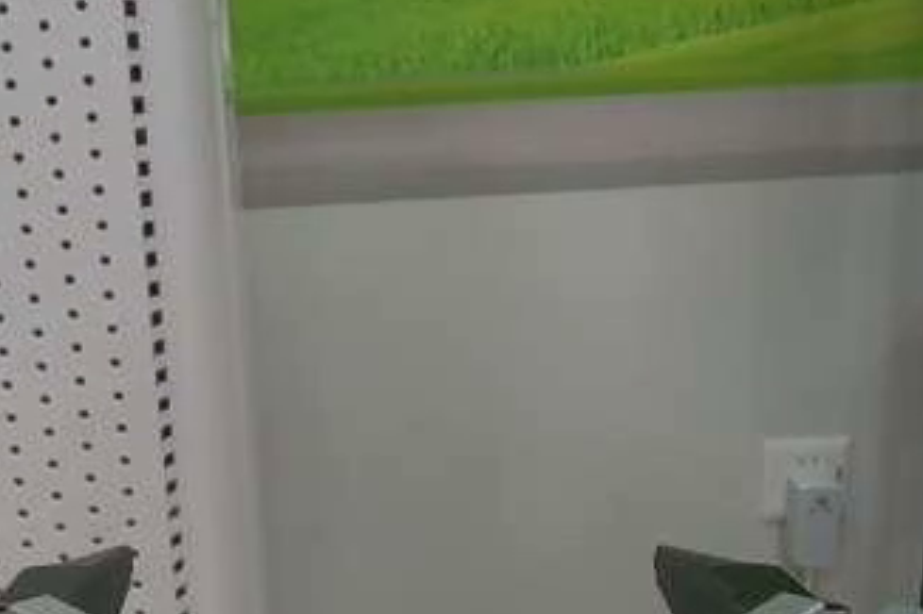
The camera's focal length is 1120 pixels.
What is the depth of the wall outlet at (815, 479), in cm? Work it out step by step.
Physical size ≈ 8.1 cm
Edges: (763, 479), (847, 479)
Apparent size = 847 − 763 = 84 px
Distance = focal length × physical size / apparent size = 1120 × 8.1 / 84 = 108.0 cm
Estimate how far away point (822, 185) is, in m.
1.028
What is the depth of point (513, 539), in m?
1.114
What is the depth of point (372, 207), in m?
1.026
